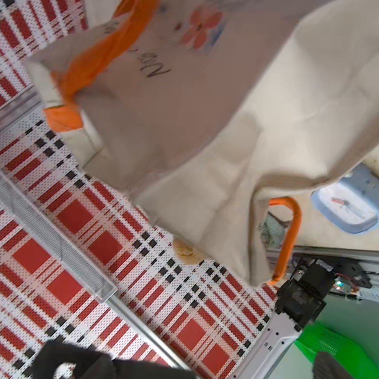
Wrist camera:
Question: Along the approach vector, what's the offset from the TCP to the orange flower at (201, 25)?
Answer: 17.8 centimetres

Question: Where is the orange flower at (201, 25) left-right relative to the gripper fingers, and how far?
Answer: Left 0.8 centimetres

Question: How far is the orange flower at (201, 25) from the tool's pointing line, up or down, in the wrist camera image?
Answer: Up 12.8 centimetres

